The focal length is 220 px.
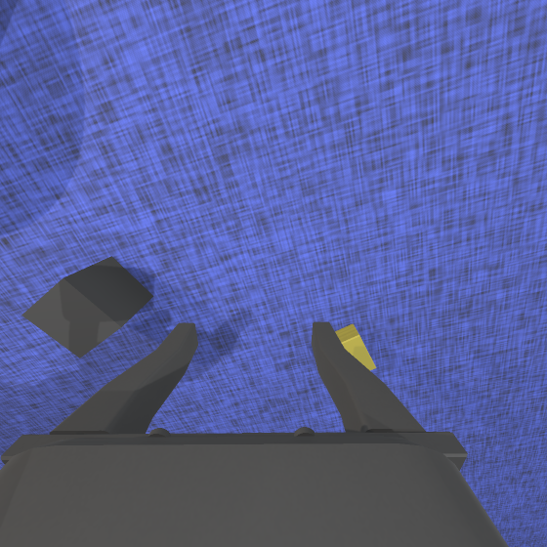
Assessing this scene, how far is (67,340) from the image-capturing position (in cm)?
14.9

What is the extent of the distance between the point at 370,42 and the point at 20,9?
0.192 meters

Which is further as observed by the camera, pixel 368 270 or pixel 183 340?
pixel 368 270

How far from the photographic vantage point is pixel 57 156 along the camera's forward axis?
0.147m

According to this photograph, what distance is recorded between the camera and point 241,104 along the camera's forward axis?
0.449 feet

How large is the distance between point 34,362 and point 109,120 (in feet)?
0.755

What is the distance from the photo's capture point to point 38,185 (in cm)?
15.3

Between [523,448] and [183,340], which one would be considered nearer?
[183,340]

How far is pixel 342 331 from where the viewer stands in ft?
0.639

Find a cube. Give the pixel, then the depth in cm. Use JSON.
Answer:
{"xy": [89, 306], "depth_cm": 13.9}

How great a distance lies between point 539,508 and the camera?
0.317 meters

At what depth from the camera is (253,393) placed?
0.749 ft

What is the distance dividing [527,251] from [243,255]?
22.2 cm

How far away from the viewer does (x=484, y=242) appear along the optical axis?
6.73 inches

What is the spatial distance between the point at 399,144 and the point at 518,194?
0.096 m

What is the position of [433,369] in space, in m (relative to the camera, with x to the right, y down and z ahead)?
(0.156, 0.094, 0.218)

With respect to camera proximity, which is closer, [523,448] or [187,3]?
[187,3]

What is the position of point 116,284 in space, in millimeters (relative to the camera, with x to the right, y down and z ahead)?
(-113, 8, 161)
